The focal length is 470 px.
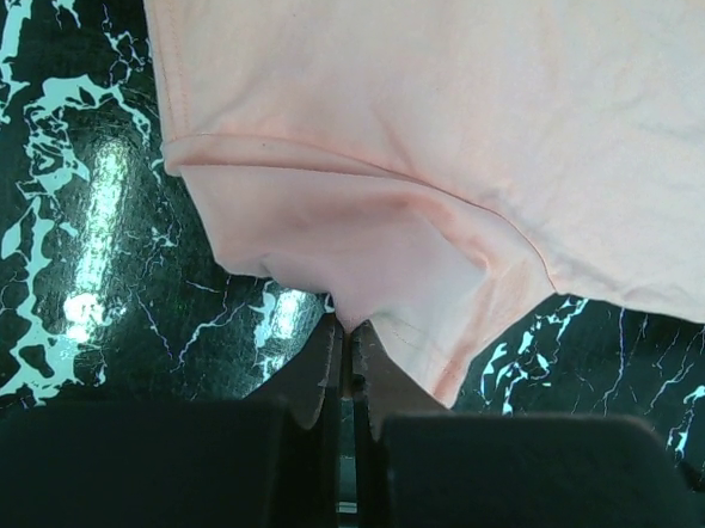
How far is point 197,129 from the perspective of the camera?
204mm

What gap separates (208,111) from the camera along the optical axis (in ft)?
0.670

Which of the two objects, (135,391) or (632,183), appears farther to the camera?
(632,183)

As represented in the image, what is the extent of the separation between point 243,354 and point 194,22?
15.3 cm

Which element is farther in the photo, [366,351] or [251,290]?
[251,290]

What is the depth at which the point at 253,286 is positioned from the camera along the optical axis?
9.03 inches

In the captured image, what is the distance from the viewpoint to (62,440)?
0.033 metres

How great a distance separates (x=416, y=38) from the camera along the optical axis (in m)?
0.225

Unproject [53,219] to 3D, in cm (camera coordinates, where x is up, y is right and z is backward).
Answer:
(1.9, -12.9, -20.1)

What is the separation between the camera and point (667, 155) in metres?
0.279

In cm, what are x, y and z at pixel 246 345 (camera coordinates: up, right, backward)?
(-4.1, -5.3, -23.4)

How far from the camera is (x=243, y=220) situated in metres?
0.213

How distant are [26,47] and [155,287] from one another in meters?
0.110

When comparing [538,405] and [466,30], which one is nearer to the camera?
[466,30]

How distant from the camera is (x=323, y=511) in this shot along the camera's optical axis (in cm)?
6.7

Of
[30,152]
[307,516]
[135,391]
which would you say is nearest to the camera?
[307,516]

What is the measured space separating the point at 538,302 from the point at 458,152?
10.5 centimetres

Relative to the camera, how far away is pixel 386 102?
0.227 m

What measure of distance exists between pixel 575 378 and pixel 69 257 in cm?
29.4

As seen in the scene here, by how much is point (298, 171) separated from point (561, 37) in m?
0.159

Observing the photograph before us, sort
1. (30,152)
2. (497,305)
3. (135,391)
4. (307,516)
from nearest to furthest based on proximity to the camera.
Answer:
(307,516)
(30,152)
(135,391)
(497,305)

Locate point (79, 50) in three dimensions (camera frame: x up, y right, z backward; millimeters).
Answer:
(88, -112, -192)

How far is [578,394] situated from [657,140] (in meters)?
0.165
